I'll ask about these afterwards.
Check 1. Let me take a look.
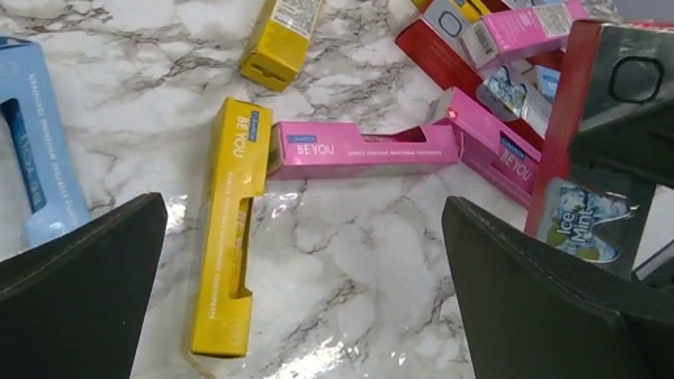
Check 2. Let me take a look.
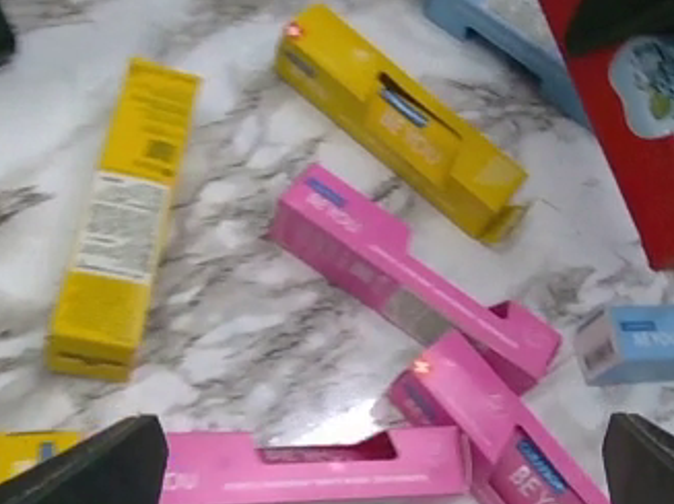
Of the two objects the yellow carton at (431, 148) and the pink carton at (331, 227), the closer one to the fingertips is the pink carton.
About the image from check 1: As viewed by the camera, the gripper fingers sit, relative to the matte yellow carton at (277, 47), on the right.
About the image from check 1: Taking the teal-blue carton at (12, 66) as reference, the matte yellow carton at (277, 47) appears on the right side in the photo.
